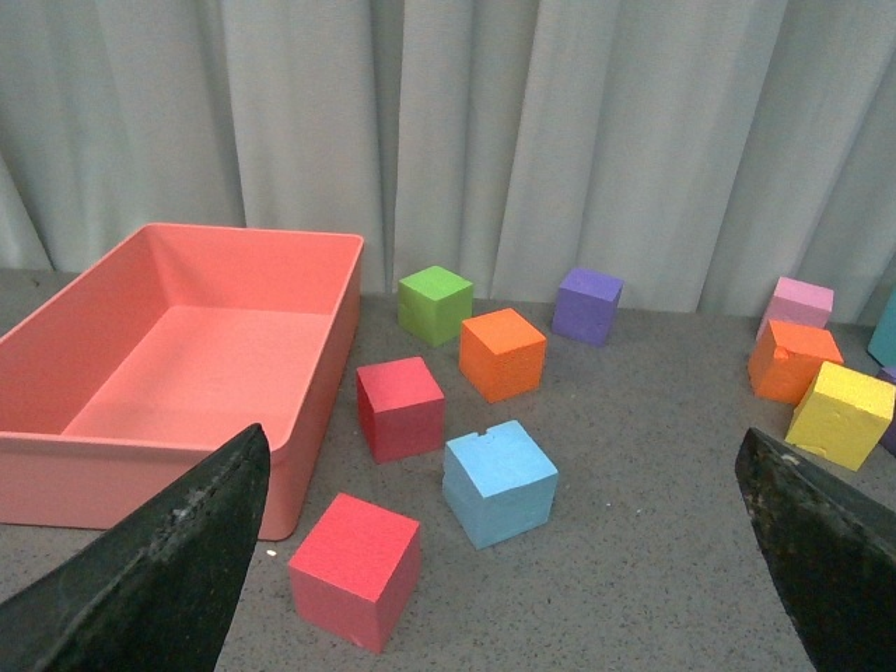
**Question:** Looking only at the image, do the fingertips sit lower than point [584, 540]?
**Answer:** No

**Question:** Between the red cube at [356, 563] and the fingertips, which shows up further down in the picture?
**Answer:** The red cube at [356, 563]

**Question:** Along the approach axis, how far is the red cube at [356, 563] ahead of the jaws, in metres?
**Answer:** 0.140 metres

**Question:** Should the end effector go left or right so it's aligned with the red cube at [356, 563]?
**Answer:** Left

